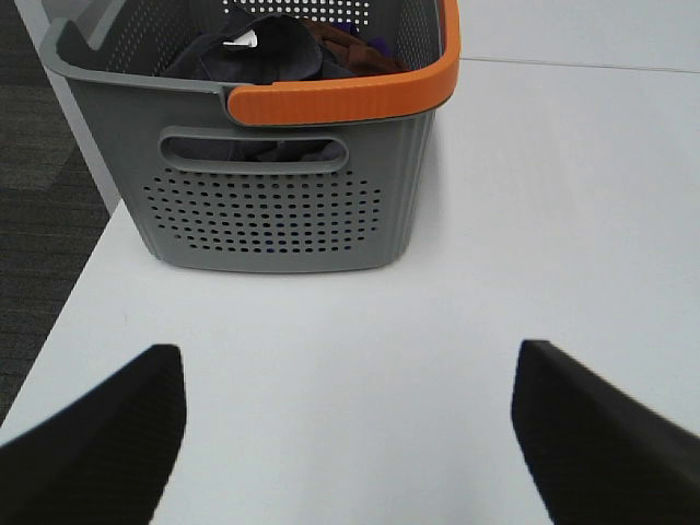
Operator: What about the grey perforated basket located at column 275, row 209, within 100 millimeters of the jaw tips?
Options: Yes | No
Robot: No
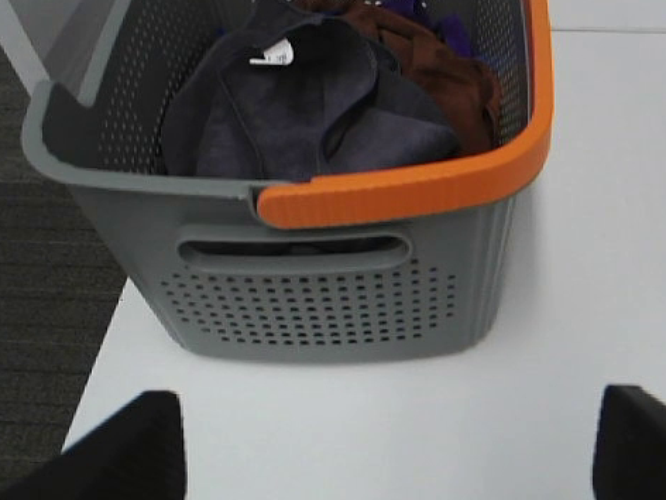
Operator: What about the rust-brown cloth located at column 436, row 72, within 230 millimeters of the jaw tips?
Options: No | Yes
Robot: No
